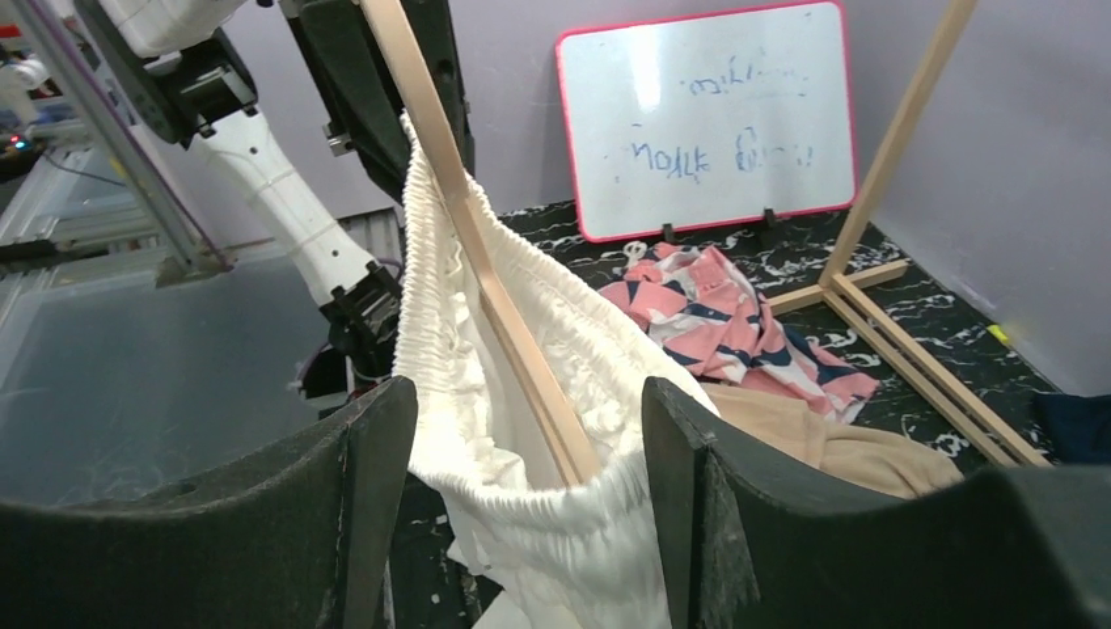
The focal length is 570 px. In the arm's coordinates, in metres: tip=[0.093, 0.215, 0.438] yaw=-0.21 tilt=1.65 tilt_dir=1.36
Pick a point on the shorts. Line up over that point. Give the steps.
Shorts: pixel (447, 329)
Where the gripper would land: below the image
Offset right in the image ≈ -0.035 m
Offset up in the image ≈ 0.061 m
Image right, in the arm's axes = (cos(yaw), sin(yaw)) = (cos(-0.21), sin(-0.21)) = (0.978, -0.208)
Image up, in the arm's axes = (-sin(yaw), cos(yaw)) = (0.208, 0.978)
Move = offset right · image right + offset up · image up = -0.035 · (0.978, -0.208) + 0.061 · (0.208, 0.978) = (-0.022, 0.067) m
Target = tip + move = (0.093, 0.215) + (-0.022, 0.067) = (0.071, 0.282) m
Length of the move = √((-0.022)² + 0.067²) = 0.071 m
Already lined up (within 0.02 m)? 0.071 ≥ 0.02, so no
